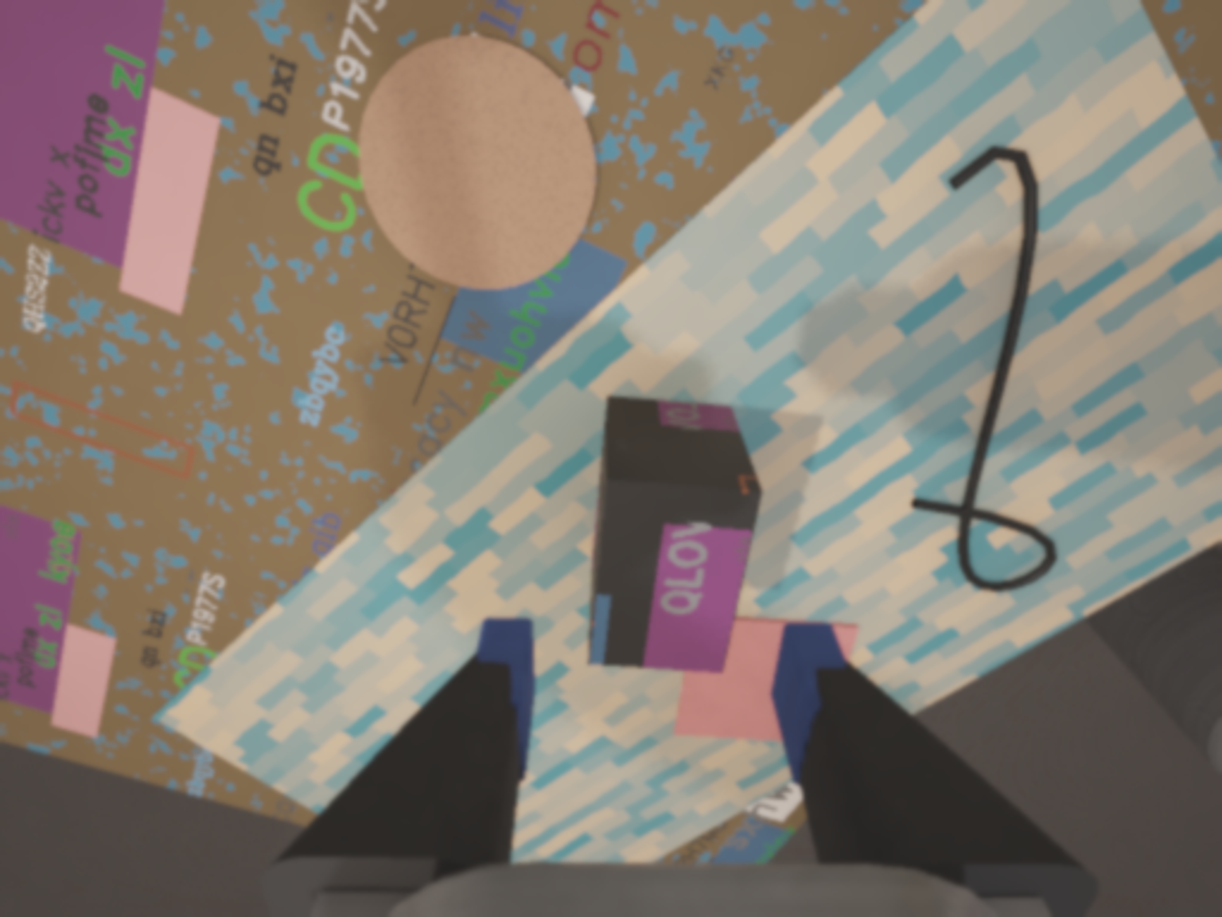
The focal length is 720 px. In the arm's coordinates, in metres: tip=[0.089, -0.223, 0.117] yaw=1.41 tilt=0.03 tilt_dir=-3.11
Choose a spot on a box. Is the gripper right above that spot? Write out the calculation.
Box: pixel (669, 536)
Going straight down, the gripper lands at: (630, 332)
Gap right in the picture ≈ 0.014 m
Gap up in the picture ≈ -0.049 m
Picture right, in the arm's axes = (cos(yaw), sin(yaw)) = (cos(1.41), sin(1.41)) = (0.160, 0.987)
Picture up, in the arm's axes = (-sin(yaw), cos(yaw)) = (-0.987, 0.160)
Move = gap right × picture right + gap up × picture up = 0.014 × (0.160, 0.987) + (-0.049) × (-0.987, 0.160) = (0.051, 0.006) m
Goal = tip + move = (0.089, -0.223) + (0.051, 0.006) = (0.140, -0.217) m
Length of the move = √(0.051² + 0.006²) = 0.051 m
Lined up (within 0.02 m)? 0.051 ≥ 0.02, so no
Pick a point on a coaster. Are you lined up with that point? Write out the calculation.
Coaster: pixel (476, 163)
Going straight down, the gripper lands at: (630, 332)
Gap right in the picture ≈ -0.059 m
Gap up in the picture ≈ 0.063 m
Picture right, in the arm's axes = (cos(yaw), sin(yaw)) = (cos(1.41), sin(1.41)) = (0.160, 0.987)
Picture up, in the arm's axes = (-sin(yaw), cos(yaw)) = (-0.987, 0.160)
Move = gap right × picture right + gap up × picture up = -0.059 × (0.160, 0.987) + 0.063 × (-0.987, 0.160) = (-0.072, -0.048) m
Goal = tip + move = (0.089, -0.223) + (-0.072, -0.048) = (0.017, -0.271) m
Length of the move = √((-0.072)² + (-0.048)²) = 0.087 m
Lined up (within 0.02 m)? 0.087 ≥ 0.02, so no
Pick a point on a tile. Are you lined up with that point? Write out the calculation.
Tile: pixel (743, 684)
Going straight down, the gripper lands at: (630, 332)
Gap right in the picture ≈ 0.068 m
Gap up in the picture ≈ -0.190 m
Picture right, in the arm's axes = (cos(yaw), sin(yaw)) = (cos(1.41), sin(1.41)) = (0.160, 0.987)
Picture up, in the arm's axes = (-sin(yaw), cos(yaw)) = (-0.987, 0.160)
Move = gap right × picture right + gap up × picture up = 0.068 × (0.160, 0.987) + (-0.190) × (-0.987, 0.160) = (0.198, 0.037) m
Goal = tip + move = (0.089, -0.223) + (0.198, 0.037) = (0.287, -0.186) m
Length of the move = √(0.198² + 0.037²) = 0.201 m
Lined up (within 0.02 m)? 0.201 ≥ 0.02, so no
